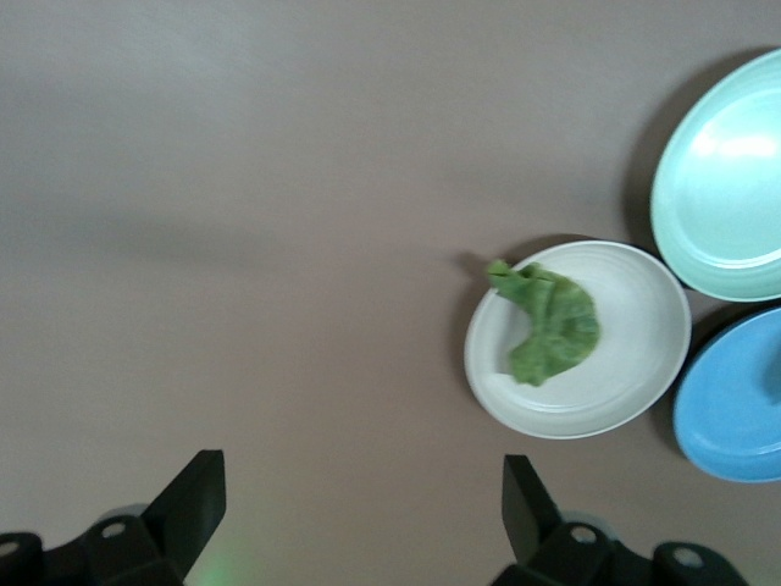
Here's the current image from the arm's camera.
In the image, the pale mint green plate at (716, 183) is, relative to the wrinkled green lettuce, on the right.
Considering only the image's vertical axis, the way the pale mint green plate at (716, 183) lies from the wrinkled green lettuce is up.
